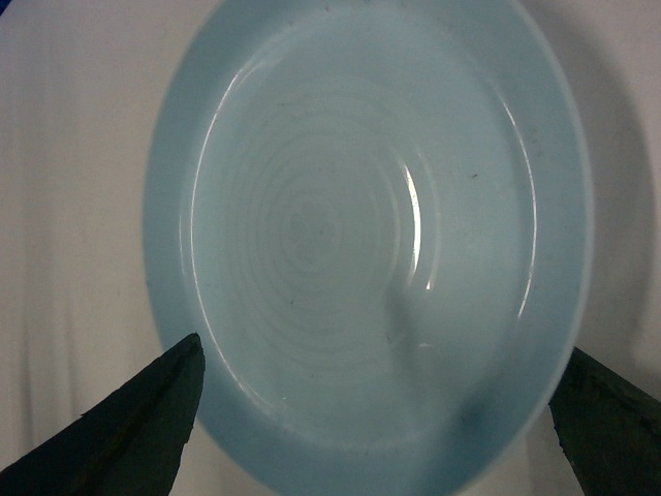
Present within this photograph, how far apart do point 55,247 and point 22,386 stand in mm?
150

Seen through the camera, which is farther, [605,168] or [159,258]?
[159,258]

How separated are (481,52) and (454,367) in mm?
88

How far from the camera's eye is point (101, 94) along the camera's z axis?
26.9 cm

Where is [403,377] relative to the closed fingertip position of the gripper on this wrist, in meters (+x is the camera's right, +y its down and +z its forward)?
(0.012, 0.015, 0.029)

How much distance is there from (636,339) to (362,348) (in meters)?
0.08

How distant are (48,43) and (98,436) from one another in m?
0.37

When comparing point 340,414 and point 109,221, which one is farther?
point 109,221

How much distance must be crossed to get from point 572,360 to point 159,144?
0.20 meters

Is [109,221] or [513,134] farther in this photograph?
[109,221]

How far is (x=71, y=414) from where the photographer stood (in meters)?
0.31

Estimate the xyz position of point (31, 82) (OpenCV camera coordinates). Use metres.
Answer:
(-0.259, -0.148, 0.347)

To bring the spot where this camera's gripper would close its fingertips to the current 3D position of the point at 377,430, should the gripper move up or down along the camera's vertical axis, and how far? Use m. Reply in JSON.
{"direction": "down", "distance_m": 0.034}

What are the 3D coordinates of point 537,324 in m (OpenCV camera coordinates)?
(0.051, 0.017, 0.105)

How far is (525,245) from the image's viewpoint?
10.8cm

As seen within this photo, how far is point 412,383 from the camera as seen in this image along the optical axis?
0.13 m

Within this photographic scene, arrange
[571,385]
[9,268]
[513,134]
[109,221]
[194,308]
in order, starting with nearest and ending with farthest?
[571,385]
[513,134]
[194,308]
[109,221]
[9,268]

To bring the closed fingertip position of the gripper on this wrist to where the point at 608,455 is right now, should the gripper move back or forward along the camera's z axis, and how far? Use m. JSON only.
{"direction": "back", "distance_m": 0.023}

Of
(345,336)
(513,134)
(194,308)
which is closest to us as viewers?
(513,134)

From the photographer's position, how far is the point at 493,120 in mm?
112

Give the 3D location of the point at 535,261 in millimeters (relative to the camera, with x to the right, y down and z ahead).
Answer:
(51, 1, 107)

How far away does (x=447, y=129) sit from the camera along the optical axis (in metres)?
0.12

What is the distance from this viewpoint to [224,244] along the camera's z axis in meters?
0.19

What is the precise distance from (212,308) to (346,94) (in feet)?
0.37

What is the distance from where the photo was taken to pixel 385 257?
134mm

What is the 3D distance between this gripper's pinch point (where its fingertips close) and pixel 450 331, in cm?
3.1

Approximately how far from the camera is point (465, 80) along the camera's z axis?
0.381ft
